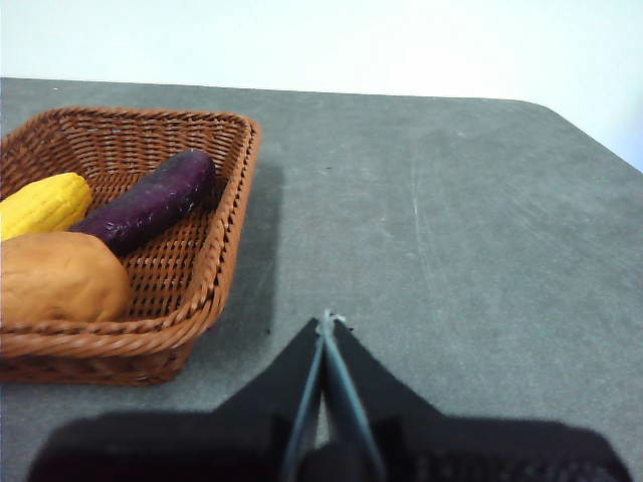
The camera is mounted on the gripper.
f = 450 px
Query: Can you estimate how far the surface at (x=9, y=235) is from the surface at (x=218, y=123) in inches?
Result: 8.0in.
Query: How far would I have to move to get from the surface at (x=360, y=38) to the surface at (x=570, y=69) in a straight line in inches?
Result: 13.1in.
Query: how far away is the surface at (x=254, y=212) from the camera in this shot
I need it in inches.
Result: 15.9in.
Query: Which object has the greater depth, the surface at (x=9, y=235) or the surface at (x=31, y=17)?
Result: The surface at (x=31, y=17).
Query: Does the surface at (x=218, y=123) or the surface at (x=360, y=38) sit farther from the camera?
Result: The surface at (x=360, y=38).
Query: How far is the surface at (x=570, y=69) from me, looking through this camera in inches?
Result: 27.8in.
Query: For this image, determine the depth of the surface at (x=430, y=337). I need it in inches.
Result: 11.6in.
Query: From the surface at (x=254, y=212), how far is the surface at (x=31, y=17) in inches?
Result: 19.3in.
